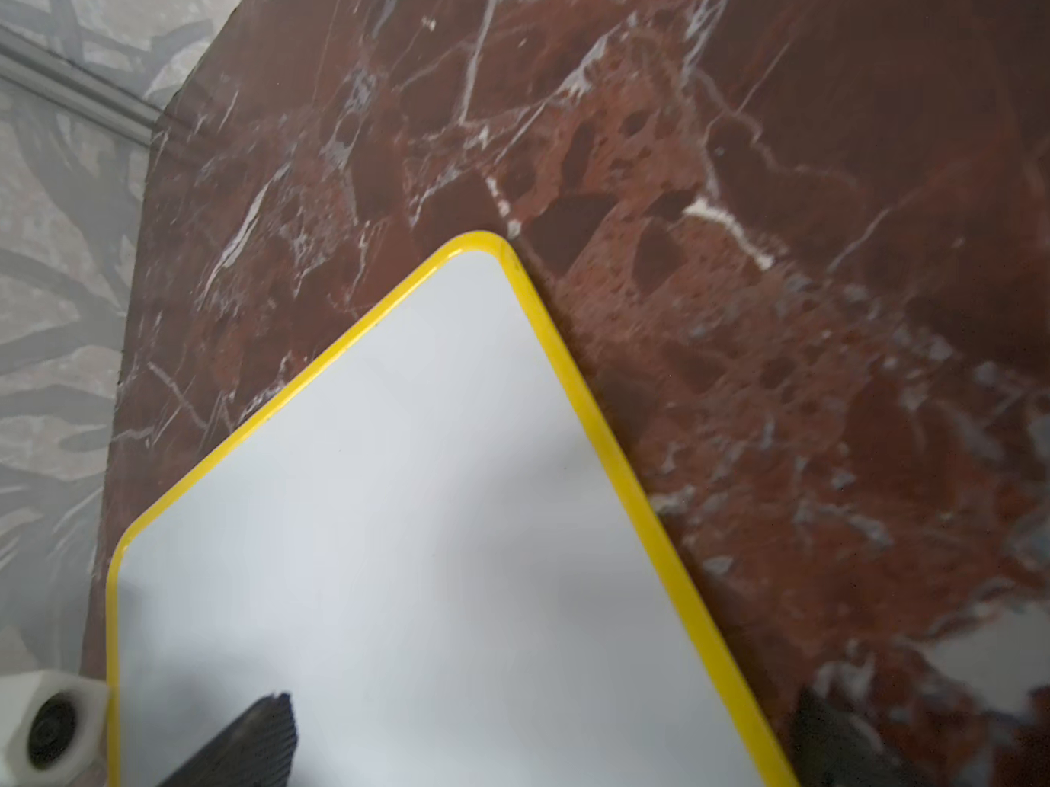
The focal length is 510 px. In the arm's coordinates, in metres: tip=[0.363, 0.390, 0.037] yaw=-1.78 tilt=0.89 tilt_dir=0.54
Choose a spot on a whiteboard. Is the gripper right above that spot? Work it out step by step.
Whiteboard: pixel (412, 555)
Spot straight below the gripper: (608, 688)
Offset right in the image ≈ -0.061 m
Offset up in the image ≈ 0.024 m
Image right, in the arm's axes = (cos(yaw), sin(yaw)) = (cos(-1.78), sin(-1.78)) = (-0.208, -0.978)
Image up, in the arm's axes = (-sin(yaw), cos(yaw)) = (0.978, -0.208)
Move = offset right × image right + offset up × image up = -0.061 × (-0.208, -0.978) + 0.024 × (0.978, -0.208) = (0.036, 0.055) m
Goal = tip + move = (0.363, 0.390) + (0.036, 0.055) = (0.399, 0.445) m
Length of the move = √(0.036² + 0.055²) = 0.066 m
Lined up (within 0.02 m)? 0.066 ≥ 0.02, so no
